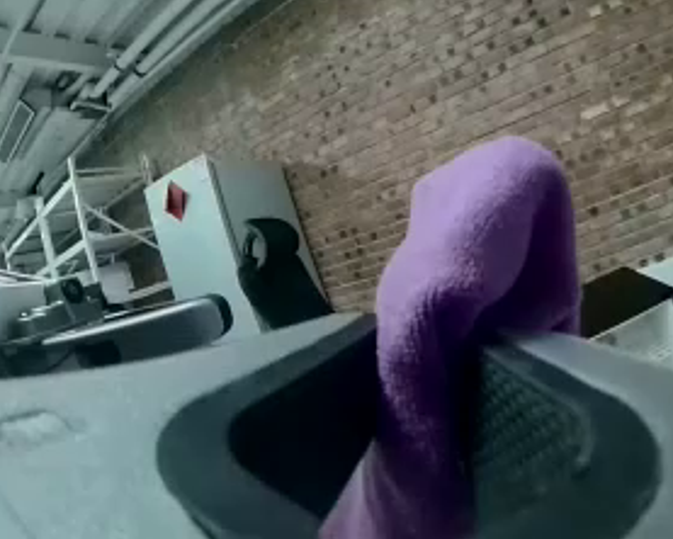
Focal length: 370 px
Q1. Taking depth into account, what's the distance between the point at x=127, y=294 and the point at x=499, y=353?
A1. 331 centimetres

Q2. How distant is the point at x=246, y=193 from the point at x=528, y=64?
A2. 146 centimetres

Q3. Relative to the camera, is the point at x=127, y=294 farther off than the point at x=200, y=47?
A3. yes

